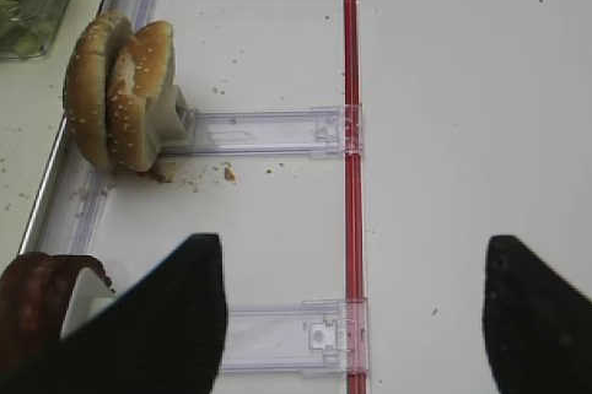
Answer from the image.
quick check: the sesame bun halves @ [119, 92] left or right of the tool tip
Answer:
left
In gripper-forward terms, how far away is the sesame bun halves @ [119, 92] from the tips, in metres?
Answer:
~0.213m
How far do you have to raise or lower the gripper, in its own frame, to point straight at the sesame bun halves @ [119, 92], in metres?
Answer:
down 0.036m
